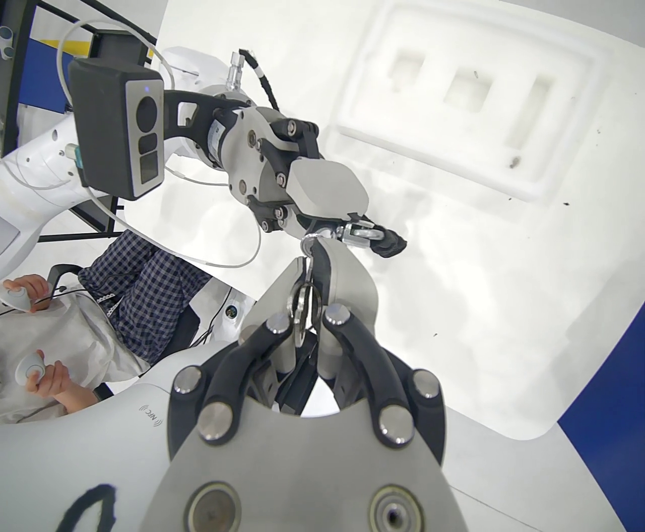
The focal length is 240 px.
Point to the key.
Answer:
(305, 303)

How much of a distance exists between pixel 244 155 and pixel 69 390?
84.9cm

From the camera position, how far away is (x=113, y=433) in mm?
267

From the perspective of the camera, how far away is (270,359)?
76mm

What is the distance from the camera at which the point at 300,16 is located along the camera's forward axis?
39.1cm

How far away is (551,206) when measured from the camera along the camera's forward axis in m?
0.309

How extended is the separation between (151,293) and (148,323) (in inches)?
3.79

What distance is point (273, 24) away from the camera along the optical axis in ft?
1.345

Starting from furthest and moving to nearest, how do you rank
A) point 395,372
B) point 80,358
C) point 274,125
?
point 80,358 → point 274,125 → point 395,372

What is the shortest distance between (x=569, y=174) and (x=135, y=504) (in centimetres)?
65.6

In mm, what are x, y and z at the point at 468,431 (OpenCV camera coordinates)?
(672, 752, 976)

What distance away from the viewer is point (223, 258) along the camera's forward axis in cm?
52.1

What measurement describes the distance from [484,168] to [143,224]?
2.358ft

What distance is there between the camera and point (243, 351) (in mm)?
73

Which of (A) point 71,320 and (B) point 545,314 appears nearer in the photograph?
(B) point 545,314

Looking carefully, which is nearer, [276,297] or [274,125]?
[276,297]

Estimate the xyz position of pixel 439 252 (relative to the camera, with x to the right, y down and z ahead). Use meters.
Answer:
(0.197, -0.008, 0.371)

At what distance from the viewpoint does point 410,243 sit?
38.5 centimetres
